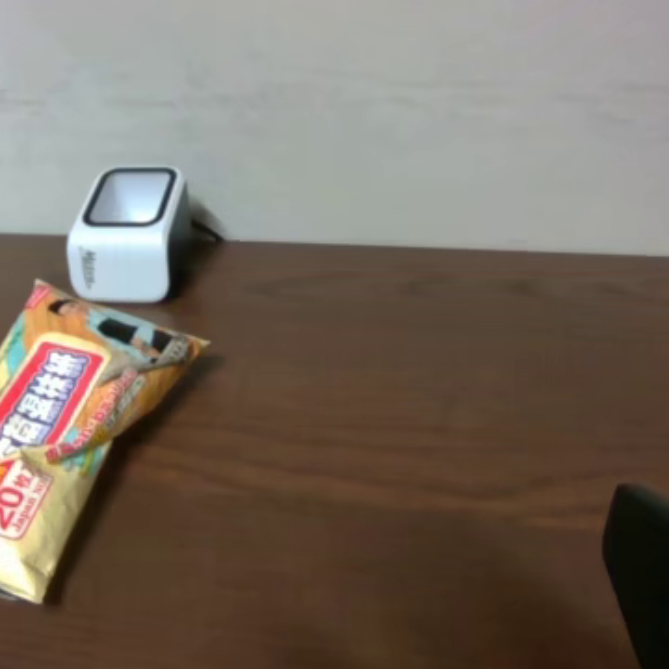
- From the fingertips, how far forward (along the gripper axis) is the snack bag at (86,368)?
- 0.230 m
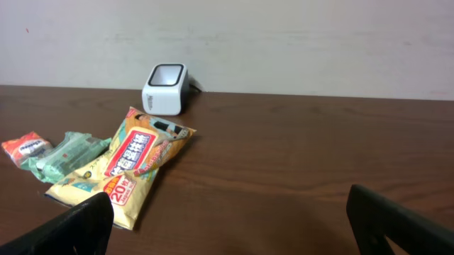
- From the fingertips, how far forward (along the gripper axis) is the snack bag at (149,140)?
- 0.230 m
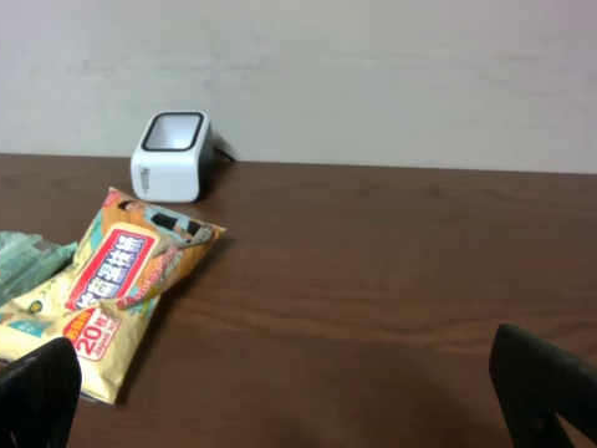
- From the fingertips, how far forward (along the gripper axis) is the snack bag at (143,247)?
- 0.230 m
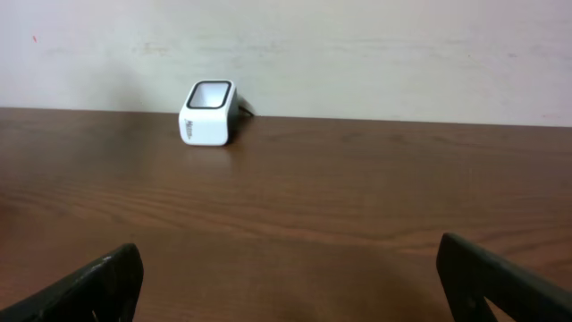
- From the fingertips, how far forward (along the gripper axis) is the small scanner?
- 0.404 m
